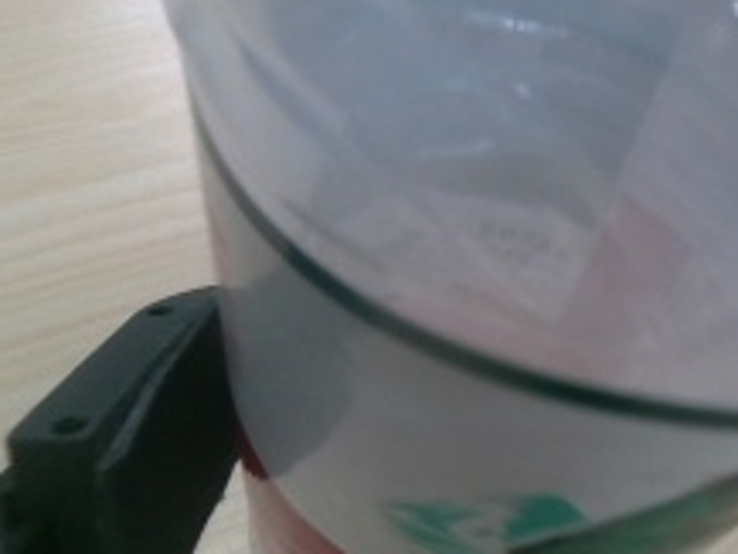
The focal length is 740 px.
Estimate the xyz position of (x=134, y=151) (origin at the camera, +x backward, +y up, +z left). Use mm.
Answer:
(-232, 39, 71)

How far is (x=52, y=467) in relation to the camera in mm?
66

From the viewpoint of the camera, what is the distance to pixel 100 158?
0.751 ft

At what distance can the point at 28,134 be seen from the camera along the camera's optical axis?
233 mm

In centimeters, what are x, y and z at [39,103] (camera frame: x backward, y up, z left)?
(-24.3, 5.5, 10.5)

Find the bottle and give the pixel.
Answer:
(525, 297)

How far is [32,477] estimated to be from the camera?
6.7cm

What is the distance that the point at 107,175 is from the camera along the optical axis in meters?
0.22

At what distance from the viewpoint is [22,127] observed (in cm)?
23.5

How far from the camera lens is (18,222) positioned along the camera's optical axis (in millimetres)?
210

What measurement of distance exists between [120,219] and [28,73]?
78 mm

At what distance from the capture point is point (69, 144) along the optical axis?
0.760 feet
